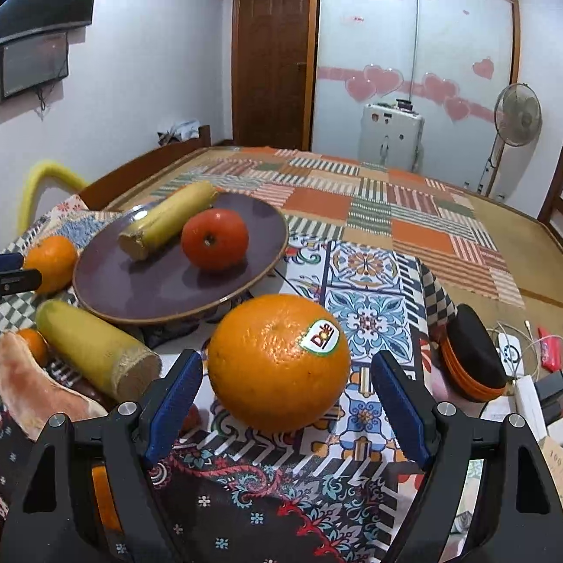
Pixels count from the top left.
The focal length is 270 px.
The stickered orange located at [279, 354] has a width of 59 mm.
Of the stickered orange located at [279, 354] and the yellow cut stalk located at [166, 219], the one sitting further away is the yellow cut stalk.
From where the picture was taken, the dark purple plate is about 186 mm away.
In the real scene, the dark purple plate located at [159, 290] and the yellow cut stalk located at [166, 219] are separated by 64 mm, point to point.
